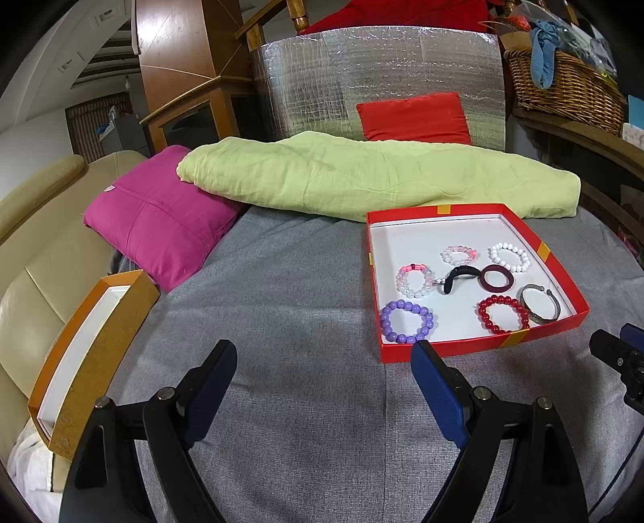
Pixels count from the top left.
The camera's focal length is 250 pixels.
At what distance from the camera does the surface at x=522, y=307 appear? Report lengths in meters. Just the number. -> 0.208
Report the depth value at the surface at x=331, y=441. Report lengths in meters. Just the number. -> 0.168
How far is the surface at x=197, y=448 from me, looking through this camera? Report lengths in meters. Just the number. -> 0.169
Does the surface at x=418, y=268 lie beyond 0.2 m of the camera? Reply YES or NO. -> YES
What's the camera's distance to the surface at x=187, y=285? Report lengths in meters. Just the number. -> 0.367
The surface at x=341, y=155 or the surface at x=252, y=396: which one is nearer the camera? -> surface at x=252, y=396
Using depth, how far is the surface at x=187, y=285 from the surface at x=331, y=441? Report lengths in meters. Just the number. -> 0.326
